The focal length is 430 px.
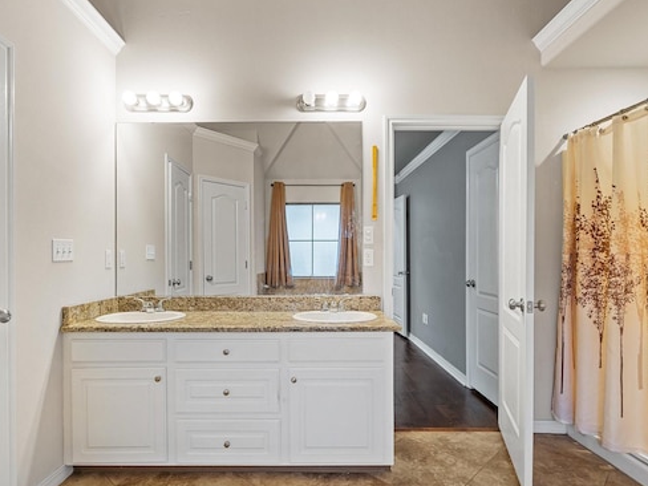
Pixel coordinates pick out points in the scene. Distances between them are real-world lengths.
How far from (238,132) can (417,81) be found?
115 cm

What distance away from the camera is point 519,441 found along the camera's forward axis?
2.07 meters

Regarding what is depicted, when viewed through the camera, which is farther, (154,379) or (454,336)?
(454,336)

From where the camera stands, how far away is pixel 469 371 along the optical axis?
11.9 feet

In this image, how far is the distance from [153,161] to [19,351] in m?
1.33

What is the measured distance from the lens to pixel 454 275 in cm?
409

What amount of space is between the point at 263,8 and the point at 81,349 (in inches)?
87.7

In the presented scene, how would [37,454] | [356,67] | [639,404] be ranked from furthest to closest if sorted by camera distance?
[356,67]
[639,404]
[37,454]

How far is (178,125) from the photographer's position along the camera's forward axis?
2.61 metres

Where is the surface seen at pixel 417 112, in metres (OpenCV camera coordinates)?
(0.57, -0.80, 2.67)

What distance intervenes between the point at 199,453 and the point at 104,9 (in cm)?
264

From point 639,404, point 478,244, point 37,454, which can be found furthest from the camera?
point 478,244

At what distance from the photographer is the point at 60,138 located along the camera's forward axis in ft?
6.60

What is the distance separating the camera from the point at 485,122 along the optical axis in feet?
8.80

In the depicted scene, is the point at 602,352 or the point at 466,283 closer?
the point at 602,352

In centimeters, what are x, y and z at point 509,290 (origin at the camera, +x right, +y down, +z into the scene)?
(99, 26, 236)

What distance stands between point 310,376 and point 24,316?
4.31ft

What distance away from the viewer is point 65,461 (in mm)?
2032

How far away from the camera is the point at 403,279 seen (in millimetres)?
5856

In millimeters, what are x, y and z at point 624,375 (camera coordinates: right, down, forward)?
(1492, 660, 2218)

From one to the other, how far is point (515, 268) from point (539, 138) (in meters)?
0.99

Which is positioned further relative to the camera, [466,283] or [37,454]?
[466,283]

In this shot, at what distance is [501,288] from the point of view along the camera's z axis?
2.57 metres
